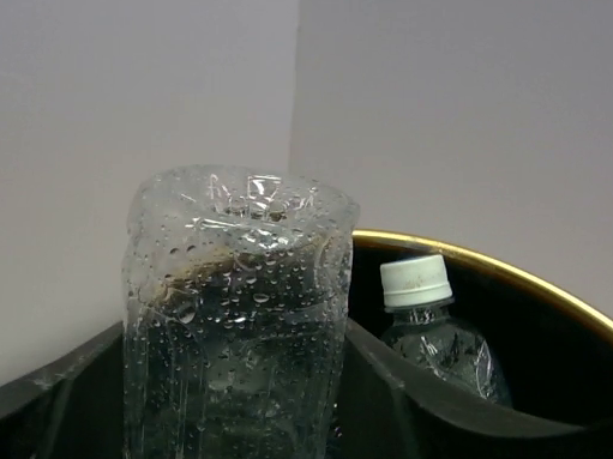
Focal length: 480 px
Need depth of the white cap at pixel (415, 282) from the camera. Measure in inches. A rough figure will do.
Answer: 8 in
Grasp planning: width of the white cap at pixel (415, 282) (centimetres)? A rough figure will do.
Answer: 3 cm
